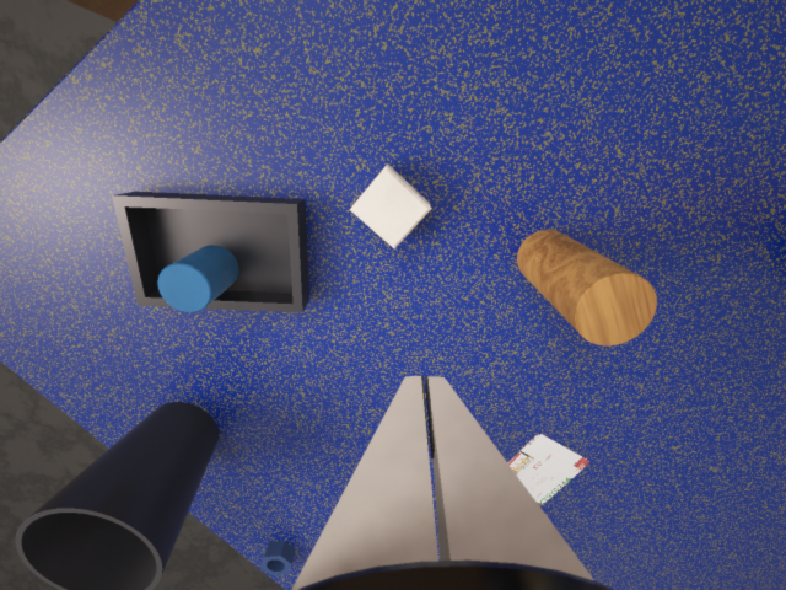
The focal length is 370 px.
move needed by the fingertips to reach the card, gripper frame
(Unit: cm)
right 11.1 centimetres; down 17.9 centimetres; forward 9.6 centimetres
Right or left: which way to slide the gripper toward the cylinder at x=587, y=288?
right
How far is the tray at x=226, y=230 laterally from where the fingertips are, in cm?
left 11.5 centimetres
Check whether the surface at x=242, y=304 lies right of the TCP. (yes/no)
no
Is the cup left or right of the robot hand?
left
